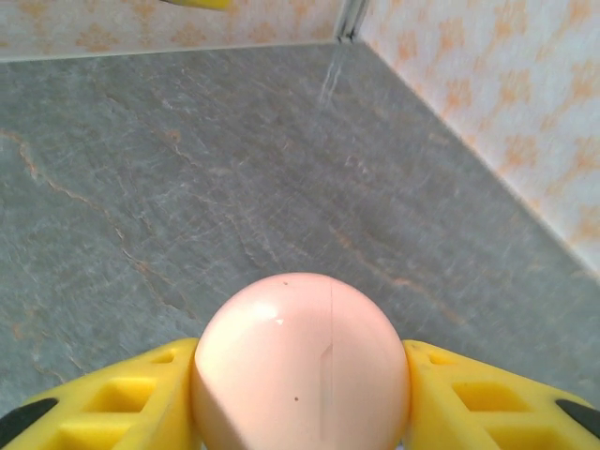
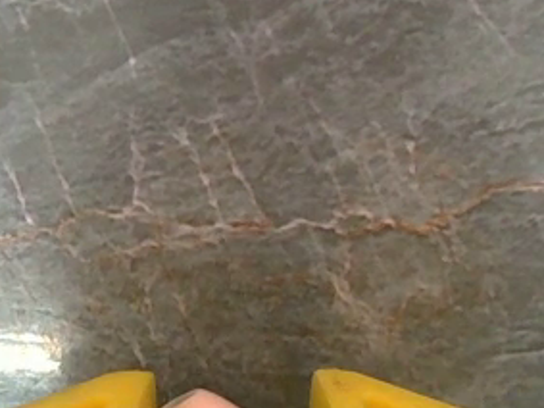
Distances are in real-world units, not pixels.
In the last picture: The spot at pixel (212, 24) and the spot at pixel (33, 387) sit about 0.053 meters from each other.
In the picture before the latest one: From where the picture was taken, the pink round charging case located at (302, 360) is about 0.075 meters away.
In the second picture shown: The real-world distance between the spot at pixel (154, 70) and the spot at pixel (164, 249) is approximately 0.022 meters.
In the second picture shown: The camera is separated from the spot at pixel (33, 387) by 0.099 meters.
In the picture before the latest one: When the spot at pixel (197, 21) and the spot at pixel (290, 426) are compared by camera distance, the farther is the spot at pixel (197, 21).
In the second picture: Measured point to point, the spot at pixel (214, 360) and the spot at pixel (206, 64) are 0.037 meters apart.
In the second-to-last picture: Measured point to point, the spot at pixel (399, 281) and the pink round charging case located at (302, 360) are 0.344 meters apart.
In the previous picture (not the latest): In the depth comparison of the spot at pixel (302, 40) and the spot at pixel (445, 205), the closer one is the spot at pixel (445, 205).
